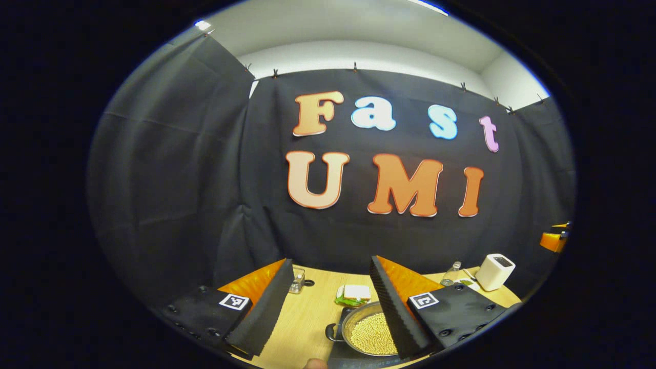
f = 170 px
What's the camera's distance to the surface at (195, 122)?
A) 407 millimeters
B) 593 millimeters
B

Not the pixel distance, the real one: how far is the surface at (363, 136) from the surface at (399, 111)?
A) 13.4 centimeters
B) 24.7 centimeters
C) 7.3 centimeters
B

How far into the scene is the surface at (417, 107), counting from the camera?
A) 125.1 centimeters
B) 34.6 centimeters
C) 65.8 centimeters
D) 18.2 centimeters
C

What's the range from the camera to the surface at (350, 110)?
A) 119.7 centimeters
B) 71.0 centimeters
B

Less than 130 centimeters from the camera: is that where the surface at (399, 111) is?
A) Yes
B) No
A

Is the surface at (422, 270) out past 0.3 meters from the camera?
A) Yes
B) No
A

